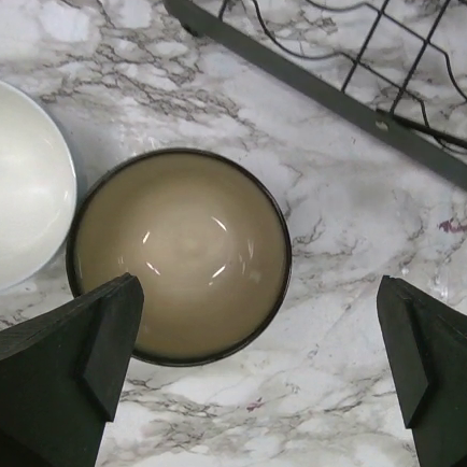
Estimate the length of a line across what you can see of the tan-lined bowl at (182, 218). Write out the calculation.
Actual size ≈ 12.3 cm
Edges: (104, 176), (261, 332)
Size in pixels = √((261 - 104)² + (332 - 176)²) = 221 px
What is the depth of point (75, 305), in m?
0.111
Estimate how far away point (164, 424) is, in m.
0.314
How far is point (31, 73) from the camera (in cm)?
27.4
